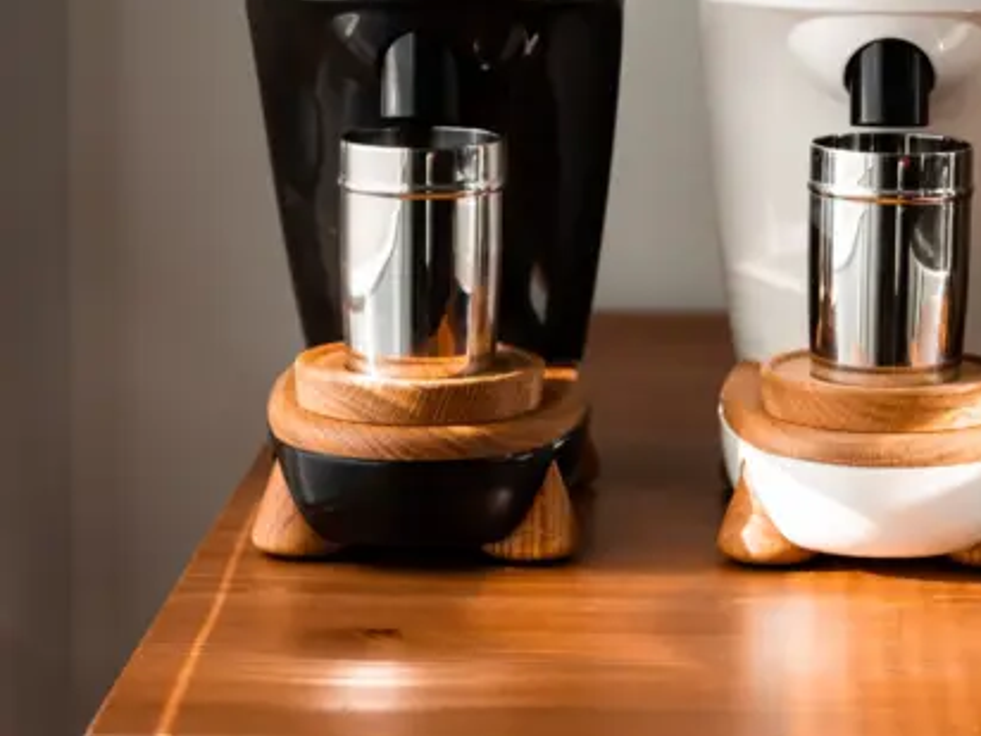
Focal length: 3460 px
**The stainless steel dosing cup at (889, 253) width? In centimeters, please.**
The stainless steel dosing cup at (889, 253): about 4.9cm.

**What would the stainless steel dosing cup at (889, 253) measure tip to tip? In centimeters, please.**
Looks like 7.5cm.

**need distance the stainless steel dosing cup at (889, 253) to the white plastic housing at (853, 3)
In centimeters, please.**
Estimated: 10.5cm.

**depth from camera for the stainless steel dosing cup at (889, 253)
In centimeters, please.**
About 107.0cm.

